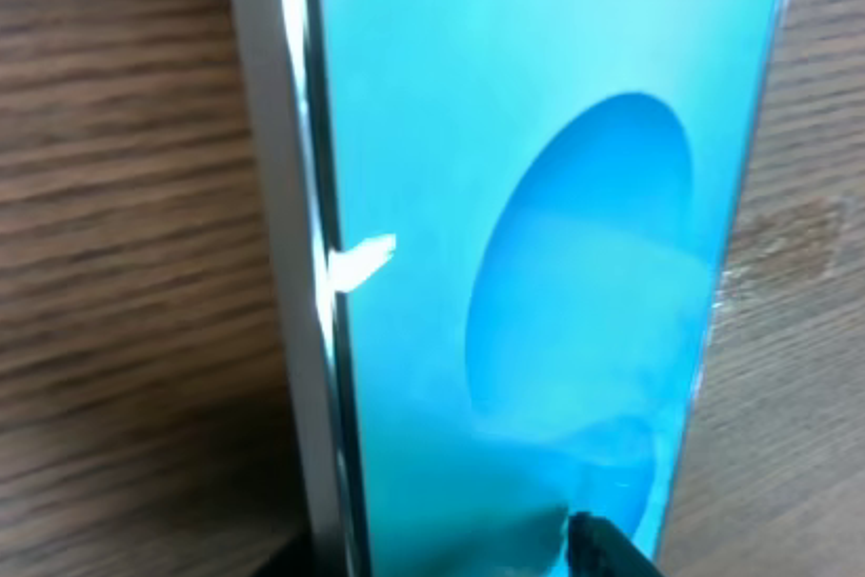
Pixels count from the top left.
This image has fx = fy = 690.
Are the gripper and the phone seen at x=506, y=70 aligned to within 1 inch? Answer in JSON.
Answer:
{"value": false}
